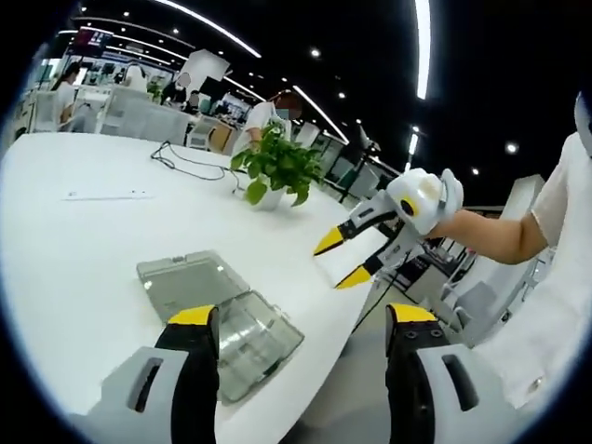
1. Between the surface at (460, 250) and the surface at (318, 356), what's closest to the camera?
the surface at (318, 356)
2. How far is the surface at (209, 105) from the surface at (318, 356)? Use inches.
156.7 inches
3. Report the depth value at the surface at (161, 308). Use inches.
7.6 inches
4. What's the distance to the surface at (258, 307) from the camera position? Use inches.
11.7 inches
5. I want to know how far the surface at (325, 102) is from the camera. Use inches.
178.0 inches
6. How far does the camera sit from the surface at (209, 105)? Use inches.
116.8 inches
